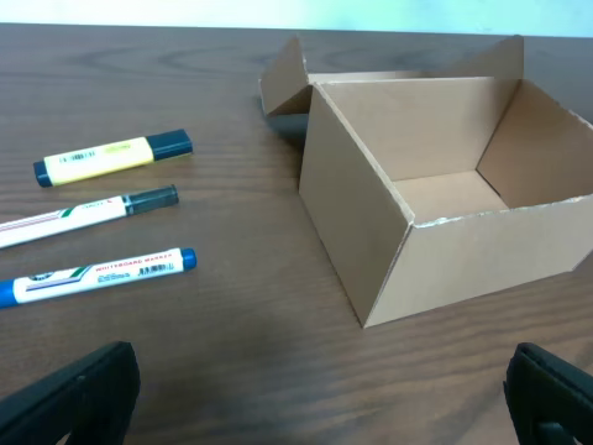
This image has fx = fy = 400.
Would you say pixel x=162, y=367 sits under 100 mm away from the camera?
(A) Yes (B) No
B

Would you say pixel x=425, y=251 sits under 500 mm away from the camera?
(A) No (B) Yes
B

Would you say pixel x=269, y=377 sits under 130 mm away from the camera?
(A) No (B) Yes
A

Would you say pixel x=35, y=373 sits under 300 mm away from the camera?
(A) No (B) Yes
B

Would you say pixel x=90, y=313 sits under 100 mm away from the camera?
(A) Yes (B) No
B

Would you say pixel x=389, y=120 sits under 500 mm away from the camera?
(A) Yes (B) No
A

